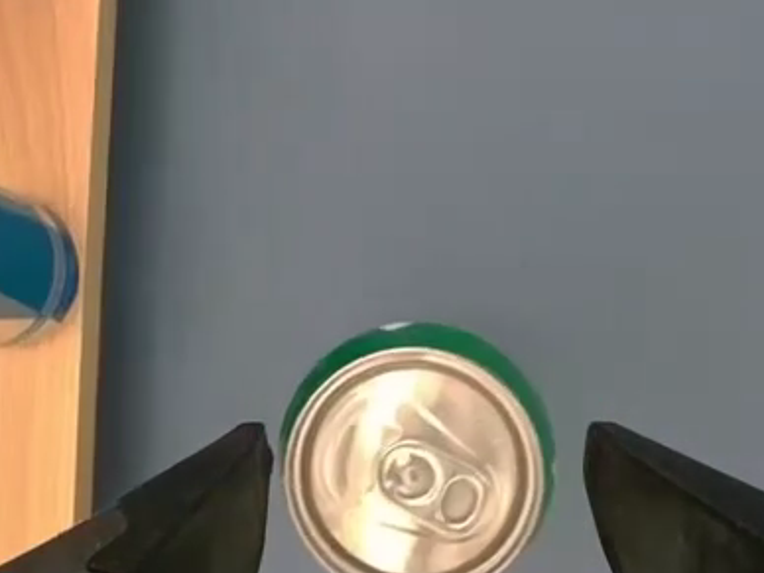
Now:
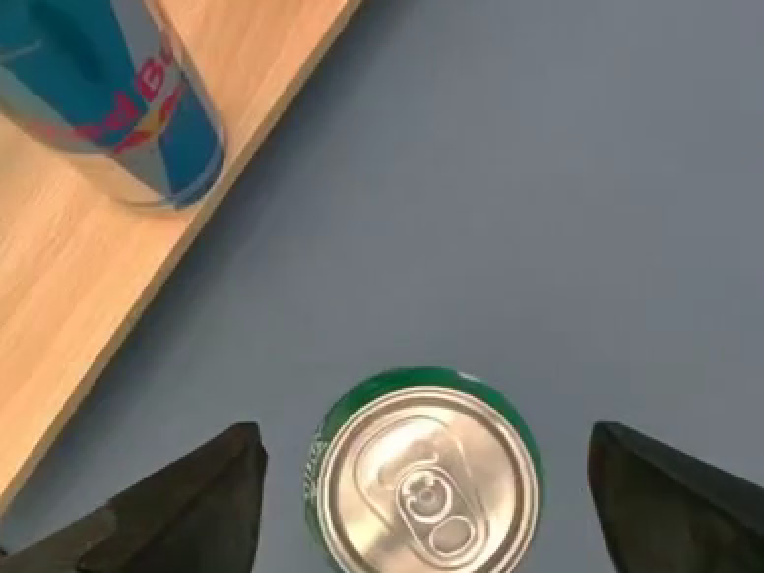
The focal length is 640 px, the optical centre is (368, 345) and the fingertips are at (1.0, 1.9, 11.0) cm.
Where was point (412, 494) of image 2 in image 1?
[397, 474]
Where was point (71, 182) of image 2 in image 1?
out of view
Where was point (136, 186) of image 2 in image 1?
out of view
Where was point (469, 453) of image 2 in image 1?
[458, 417]
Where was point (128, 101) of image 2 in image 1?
out of view
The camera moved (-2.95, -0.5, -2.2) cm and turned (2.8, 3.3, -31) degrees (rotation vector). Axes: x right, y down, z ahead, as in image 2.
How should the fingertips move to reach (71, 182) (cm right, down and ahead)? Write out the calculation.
In image 1: out of view, so can't triangulate
Depth by eye: about 23.9 cm
Right of the camera: about -11.2 cm
Down from the camera: about -6.2 cm
Offset = (right, down, depth) - fingertips = (-11.2, -6.2, 23.9) - (1.0, 1.9, 11.0) = (-12.2, -8.1, 12.9) cm
Between the fingers? no
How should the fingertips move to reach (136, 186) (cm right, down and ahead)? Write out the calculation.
In image 1: out of view, so can't triangulate
Depth by eye: about 20.3 cm
Right of the camera = (x - centre x) * depth / focal length = (136 - 368) * 20.3 / 640 = -7.4 cm
Down from the camera = (y - centre y) * depth / focal length = (186 - 345) * 20.3 / 640 = -5.0 cm
Offset = (right, down, depth) - fingertips = (-7.4, -5.0, 20.3) - (1.0, 1.9, 11.0) = (-8.4, -6.9, 9.3) cm
Between the fingers? no
